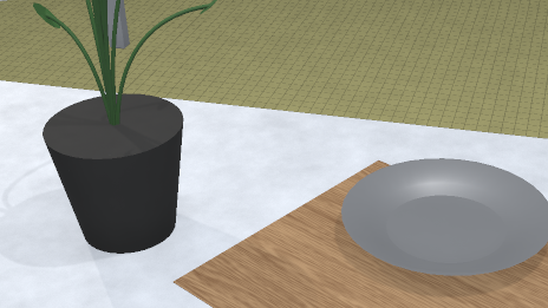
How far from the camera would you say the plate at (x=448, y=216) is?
Its depth is about 37.7 in.

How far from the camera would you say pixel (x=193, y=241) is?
Its depth is about 37.4 in.

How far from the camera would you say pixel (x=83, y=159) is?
Its depth is about 34.1 in.

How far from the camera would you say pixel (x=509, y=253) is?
Its depth is about 34.9 in.

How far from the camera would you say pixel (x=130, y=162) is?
Its depth is about 34.2 in.

